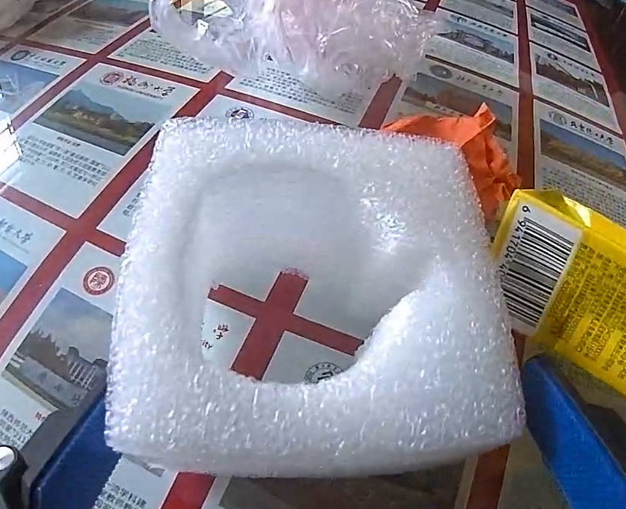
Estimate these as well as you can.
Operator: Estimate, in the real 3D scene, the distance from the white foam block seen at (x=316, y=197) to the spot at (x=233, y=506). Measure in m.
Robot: approximately 0.086 metres
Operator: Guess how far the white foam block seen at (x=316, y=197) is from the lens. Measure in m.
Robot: approximately 0.107 metres
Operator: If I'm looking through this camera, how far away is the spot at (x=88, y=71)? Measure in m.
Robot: approximately 0.224 metres
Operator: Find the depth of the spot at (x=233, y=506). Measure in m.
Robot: approximately 0.113 metres
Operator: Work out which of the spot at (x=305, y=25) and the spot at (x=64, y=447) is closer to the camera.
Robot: the spot at (x=64, y=447)
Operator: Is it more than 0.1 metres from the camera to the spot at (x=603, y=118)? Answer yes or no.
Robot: yes
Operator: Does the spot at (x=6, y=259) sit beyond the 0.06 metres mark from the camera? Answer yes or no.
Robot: yes
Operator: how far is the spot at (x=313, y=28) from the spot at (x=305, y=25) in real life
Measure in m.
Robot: approximately 0.004 metres
